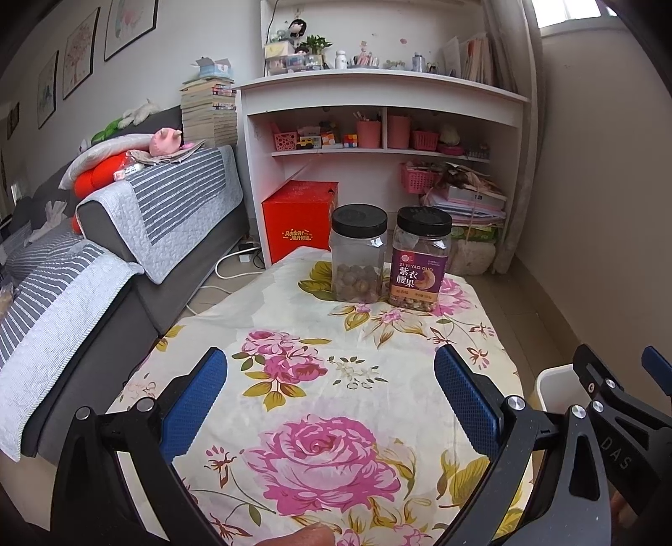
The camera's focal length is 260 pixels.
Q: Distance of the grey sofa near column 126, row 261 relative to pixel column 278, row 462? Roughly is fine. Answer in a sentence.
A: The segment joining pixel column 278, row 462 and the grey sofa near column 126, row 261 has a length of 63 cm.
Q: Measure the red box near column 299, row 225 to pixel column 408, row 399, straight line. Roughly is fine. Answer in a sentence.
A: Pixel column 408, row 399 lies at a distance from the red box near column 299, row 225 of about 80 cm.
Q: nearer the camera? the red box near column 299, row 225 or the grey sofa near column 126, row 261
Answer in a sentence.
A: In the comparison between the red box near column 299, row 225 and the grey sofa near column 126, row 261, the closer to the camera is the grey sofa.
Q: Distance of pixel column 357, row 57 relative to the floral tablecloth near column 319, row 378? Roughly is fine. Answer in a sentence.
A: Pixel column 357, row 57 lies at a distance from the floral tablecloth near column 319, row 378 of about 117 cm.
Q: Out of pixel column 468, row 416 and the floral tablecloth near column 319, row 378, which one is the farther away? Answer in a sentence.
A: Out of pixel column 468, row 416 and the floral tablecloth near column 319, row 378, the one further from the camera is the floral tablecloth near column 319, row 378.
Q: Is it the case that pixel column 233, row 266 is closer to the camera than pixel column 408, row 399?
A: nope
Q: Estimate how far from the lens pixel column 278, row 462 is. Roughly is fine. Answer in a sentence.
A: In this image, the depth of pixel column 278, row 462 is roughly 24 cm.
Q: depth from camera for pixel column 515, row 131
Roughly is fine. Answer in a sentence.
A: The range from the camera to pixel column 515, row 131 is 65 cm.
